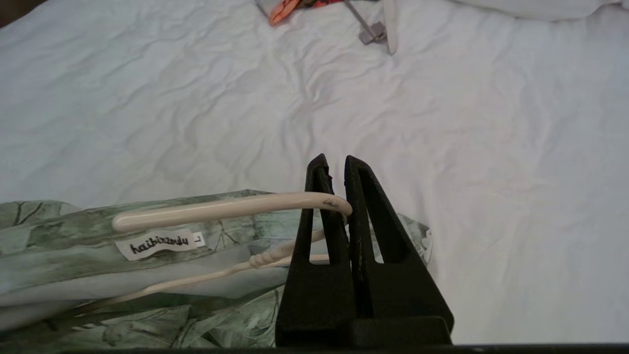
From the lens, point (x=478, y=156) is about 48.0cm away.
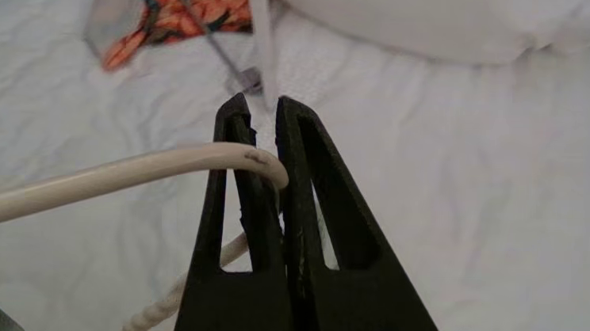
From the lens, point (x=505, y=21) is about 75.4cm away.
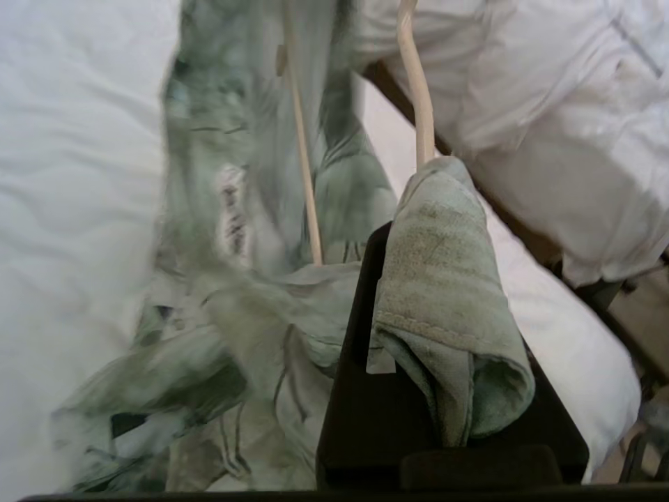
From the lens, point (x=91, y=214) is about 38.3cm away.
